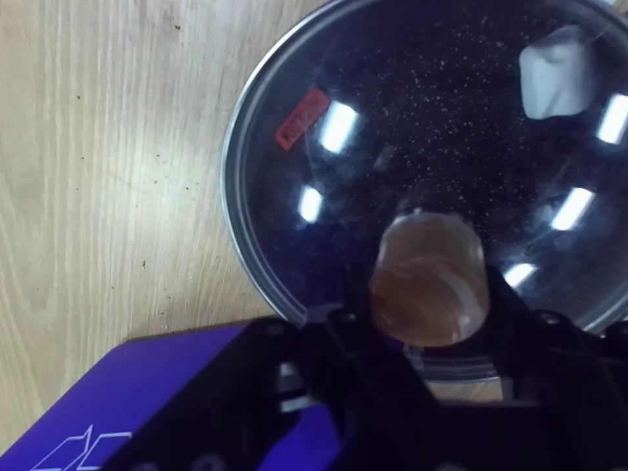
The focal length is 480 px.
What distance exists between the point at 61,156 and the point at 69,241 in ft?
0.242

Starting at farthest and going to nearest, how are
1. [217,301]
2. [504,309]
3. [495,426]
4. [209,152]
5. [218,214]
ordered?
[217,301], [218,214], [209,152], [504,309], [495,426]

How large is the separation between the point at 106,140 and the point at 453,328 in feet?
0.858

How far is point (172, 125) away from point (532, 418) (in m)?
0.262

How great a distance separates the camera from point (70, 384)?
49.1 centimetres

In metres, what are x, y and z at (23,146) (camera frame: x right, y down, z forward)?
(-0.198, -0.061, 0.338)

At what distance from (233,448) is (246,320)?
0.276 metres

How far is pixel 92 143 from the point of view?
31.9cm

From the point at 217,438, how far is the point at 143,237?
28.6 centimetres

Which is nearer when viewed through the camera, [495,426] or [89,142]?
[495,426]

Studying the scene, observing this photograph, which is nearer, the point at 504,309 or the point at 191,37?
the point at 504,309

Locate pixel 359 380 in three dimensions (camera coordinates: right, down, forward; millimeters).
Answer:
(9, 29, 94)

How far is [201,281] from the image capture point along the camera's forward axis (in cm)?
35.7

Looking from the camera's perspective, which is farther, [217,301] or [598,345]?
[217,301]

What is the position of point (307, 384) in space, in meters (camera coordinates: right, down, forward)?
(-0.002, 0.037, 0.118)

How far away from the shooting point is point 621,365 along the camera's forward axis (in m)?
0.112

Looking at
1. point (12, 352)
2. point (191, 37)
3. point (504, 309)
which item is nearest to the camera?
point (504, 309)

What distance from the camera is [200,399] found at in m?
0.095

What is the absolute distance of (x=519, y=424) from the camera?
0.089m

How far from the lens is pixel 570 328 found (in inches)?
4.68

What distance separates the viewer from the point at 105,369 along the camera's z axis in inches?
14.32

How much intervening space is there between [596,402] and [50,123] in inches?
13.38

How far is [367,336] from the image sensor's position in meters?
0.116
